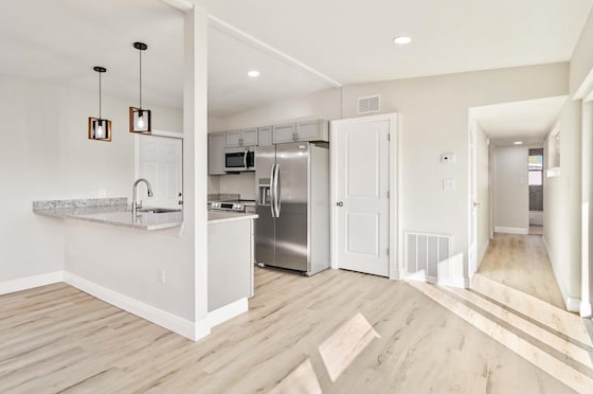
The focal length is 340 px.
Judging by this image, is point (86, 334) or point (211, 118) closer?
point (86, 334)

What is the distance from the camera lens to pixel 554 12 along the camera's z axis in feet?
7.93

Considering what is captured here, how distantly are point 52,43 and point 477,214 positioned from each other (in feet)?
17.5

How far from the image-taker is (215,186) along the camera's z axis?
6.24 m

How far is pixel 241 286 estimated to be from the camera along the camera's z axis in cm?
320

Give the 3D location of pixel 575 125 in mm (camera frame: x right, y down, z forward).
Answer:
(2578, -661, 3054)

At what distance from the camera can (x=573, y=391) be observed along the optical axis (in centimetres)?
194

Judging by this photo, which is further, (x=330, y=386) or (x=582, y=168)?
(x=582, y=168)

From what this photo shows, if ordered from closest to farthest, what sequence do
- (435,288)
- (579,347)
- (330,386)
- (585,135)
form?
(330,386) → (579,347) → (585,135) → (435,288)

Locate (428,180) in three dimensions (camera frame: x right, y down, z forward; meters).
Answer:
(1.60, -0.20, 4.08)

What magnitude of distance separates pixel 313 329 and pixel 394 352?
26.2 inches

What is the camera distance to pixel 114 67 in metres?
3.69

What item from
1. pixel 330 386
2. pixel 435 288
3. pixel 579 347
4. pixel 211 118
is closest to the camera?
pixel 330 386

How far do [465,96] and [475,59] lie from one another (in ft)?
1.63

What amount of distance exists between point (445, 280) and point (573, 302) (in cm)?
119

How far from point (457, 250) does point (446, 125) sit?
146 centimetres

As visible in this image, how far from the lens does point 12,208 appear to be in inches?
157

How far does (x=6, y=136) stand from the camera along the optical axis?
3.89 metres

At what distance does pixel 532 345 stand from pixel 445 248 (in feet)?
5.18

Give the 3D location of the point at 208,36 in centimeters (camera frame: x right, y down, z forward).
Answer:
(-77, -140, 296)

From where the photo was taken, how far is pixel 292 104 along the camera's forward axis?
5126 millimetres

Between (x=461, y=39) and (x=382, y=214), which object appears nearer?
(x=461, y=39)

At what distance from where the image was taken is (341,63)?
3.66 m
